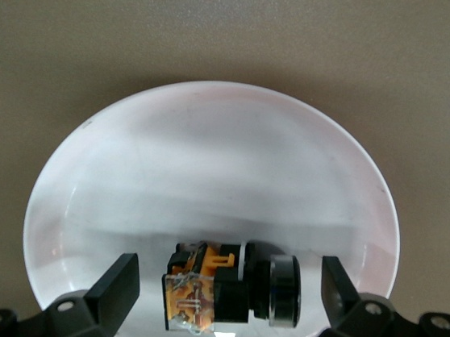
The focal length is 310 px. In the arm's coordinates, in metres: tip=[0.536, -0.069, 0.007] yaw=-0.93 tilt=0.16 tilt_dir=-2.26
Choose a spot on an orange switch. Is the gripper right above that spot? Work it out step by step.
Orange switch: pixel (231, 284)
Where the gripper would land: (232, 263)
Error right in the picture ~ 0.000 m
Error up in the picture ~ 0.003 m
Picture right, in the arm's axes = (cos(yaw), sin(yaw)) = (cos(-0.93), sin(-0.93)) = (0.598, -0.802)
Picture up, in the arm's axes = (-sin(yaw), cos(yaw)) = (0.802, 0.598)
Move = error right * picture right + error up * picture up = 0.000 * (0.598, -0.802) + 0.003 * (0.802, 0.598) = (0.002, 0.002) m
New position = tip + move = (0.536, -0.069) + (0.002, 0.002) = (0.538, -0.067) m
Length of the move = sqrt(0.002**2 + 0.002**2) = 0.003 m
Lined up (within 0.02 m)? 0.003 < 0.02, so yes
